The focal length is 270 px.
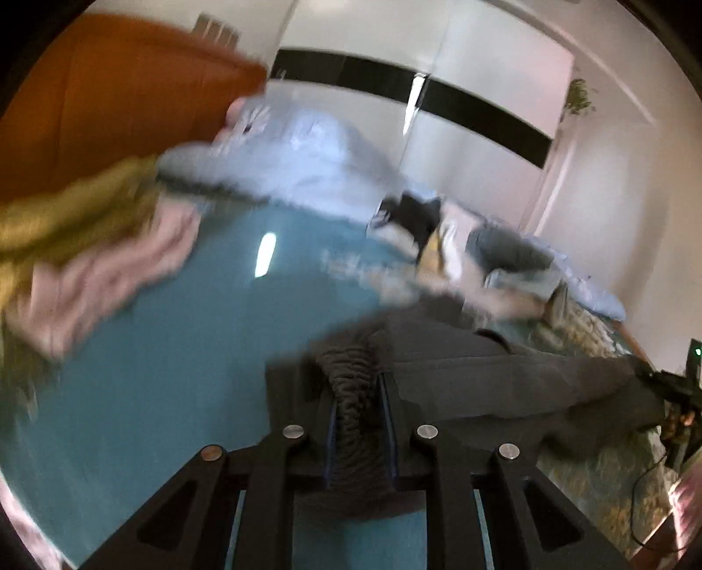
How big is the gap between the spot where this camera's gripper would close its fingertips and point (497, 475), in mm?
85

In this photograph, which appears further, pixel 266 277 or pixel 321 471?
pixel 266 277

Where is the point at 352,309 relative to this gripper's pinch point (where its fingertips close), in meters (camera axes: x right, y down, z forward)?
(-0.004, -0.033, 0.224)

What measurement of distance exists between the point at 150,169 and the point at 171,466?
32.2cm

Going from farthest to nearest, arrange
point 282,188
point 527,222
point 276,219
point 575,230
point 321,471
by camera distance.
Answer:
1. point 575,230
2. point 527,222
3. point 282,188
4. point 276,219
5. point 321,471

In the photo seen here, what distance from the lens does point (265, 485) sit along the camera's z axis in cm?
5.2

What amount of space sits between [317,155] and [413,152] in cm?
107.8

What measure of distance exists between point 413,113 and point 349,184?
4.107ft

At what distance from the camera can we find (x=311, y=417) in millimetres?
86

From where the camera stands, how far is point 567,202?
6.797 ft

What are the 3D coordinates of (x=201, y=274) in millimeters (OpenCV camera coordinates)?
(-209, -45, 319)

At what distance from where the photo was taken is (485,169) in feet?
5.255

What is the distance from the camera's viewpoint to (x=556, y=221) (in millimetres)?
2212

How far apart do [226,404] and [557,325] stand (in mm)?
637

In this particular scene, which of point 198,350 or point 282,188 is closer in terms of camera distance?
point 198,350

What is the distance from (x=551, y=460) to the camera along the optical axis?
19.5 cm

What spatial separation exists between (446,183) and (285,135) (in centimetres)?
127.0

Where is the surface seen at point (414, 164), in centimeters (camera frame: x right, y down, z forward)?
(40.8, -100.3, 166.4)

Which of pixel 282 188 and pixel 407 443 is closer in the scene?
pixel 407 443

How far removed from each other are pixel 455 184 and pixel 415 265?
5.055ft

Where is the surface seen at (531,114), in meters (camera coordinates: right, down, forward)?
(1.292, -1.424, 1.265)

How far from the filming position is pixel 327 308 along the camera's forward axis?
341 millimetres

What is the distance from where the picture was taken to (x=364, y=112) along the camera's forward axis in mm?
1480

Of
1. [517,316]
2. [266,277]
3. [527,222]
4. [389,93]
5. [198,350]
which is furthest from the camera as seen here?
[527,222]

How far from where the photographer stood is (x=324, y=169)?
77.7cm

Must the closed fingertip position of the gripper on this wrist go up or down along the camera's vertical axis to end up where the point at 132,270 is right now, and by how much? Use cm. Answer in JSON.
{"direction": "up", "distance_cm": 8.0}

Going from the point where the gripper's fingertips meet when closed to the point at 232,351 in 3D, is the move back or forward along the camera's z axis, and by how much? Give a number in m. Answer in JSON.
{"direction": "forward", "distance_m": 0.107}
